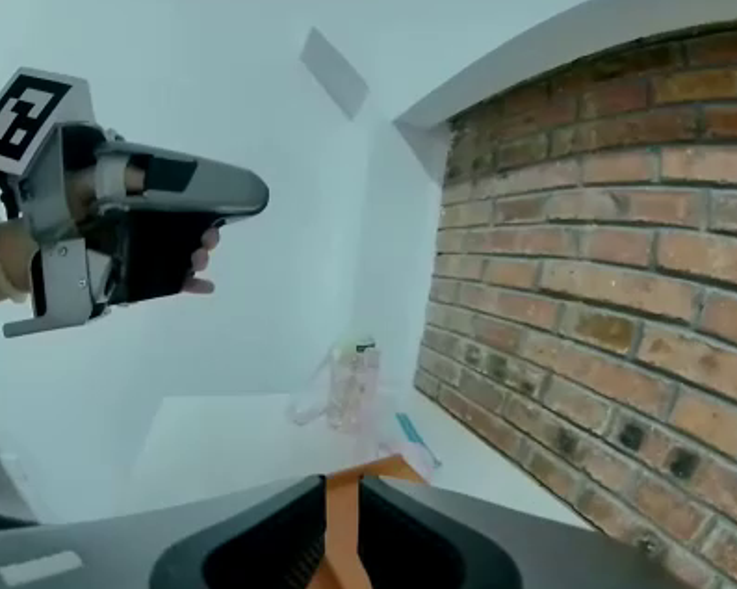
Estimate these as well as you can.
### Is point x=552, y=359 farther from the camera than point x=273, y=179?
no

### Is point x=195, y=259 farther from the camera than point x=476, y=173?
no

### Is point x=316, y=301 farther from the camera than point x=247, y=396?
yes

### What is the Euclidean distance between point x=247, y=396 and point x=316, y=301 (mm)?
272 mm

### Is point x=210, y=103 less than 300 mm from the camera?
no

